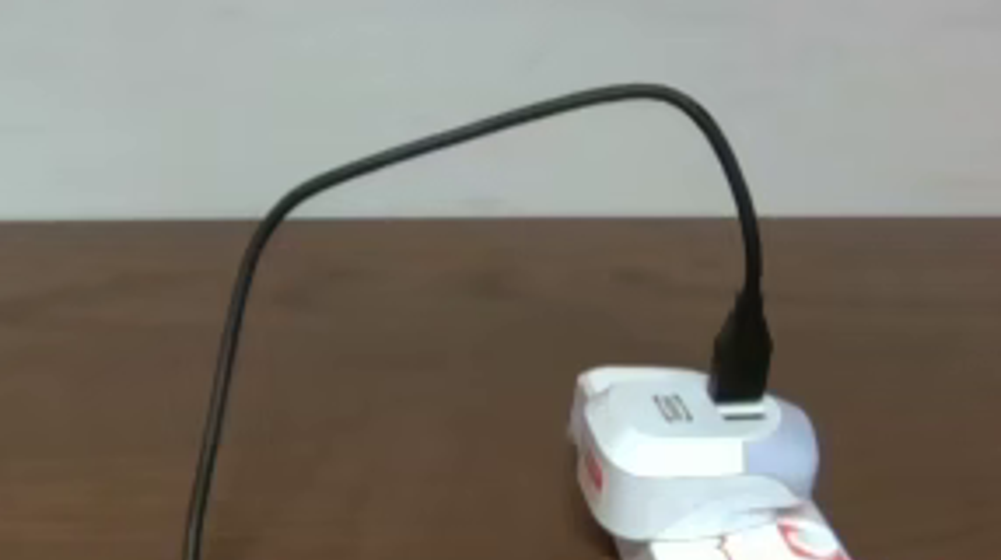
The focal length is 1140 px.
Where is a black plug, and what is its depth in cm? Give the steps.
Location: (747, 344)
Edges: (736, 399), (750, 288)
Apparent size = sqrt((750 - 736)^2 + (399 - 288)^2) = 112 px
True size: about 3.4 cm
Distance = focal length * true size / apparent size = 1140 * 3.4 / 112 = 34.6 cm
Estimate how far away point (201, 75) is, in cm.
57.2
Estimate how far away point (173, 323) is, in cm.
51.1
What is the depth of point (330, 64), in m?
0.574
